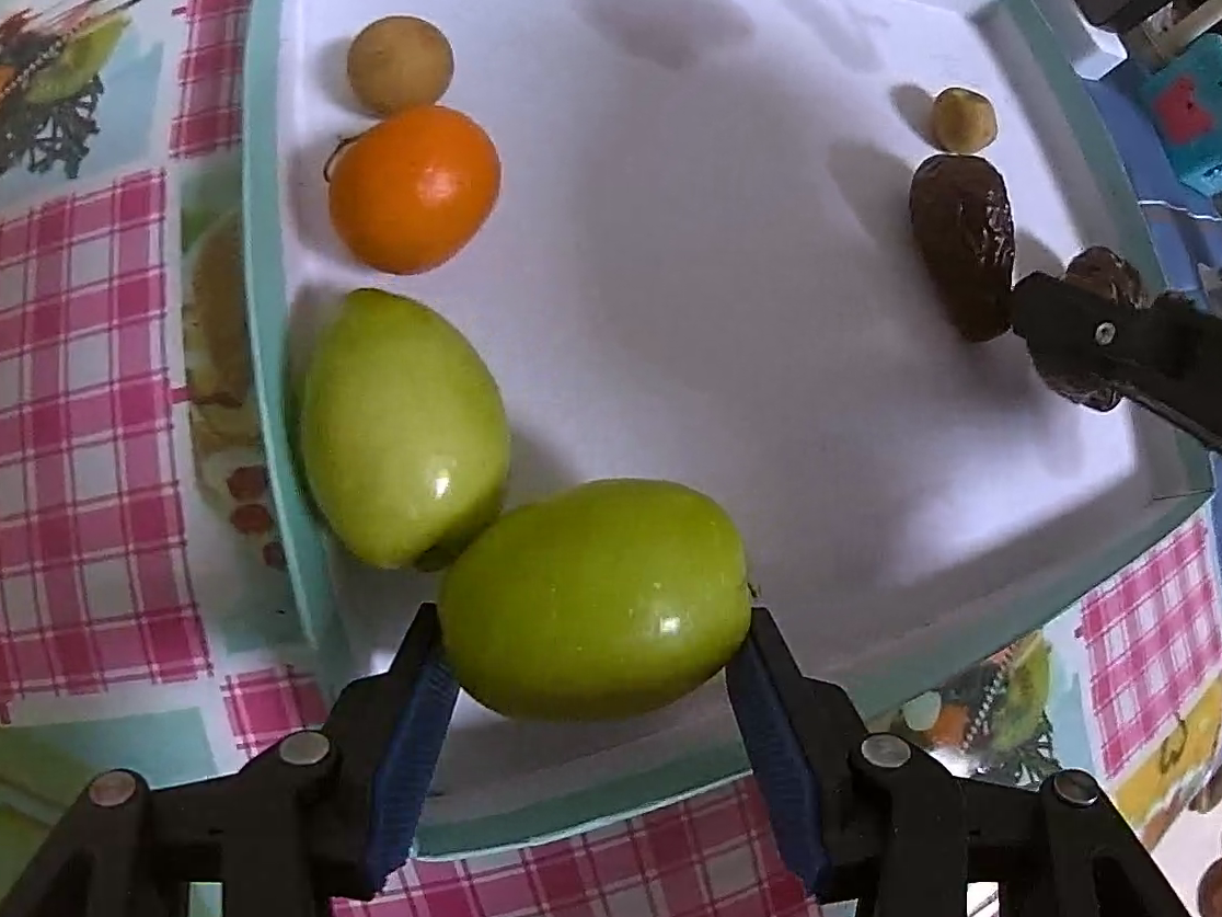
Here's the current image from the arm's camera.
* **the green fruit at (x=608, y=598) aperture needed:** 48 millimeters
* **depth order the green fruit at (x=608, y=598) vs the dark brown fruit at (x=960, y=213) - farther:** The dark brown fruit
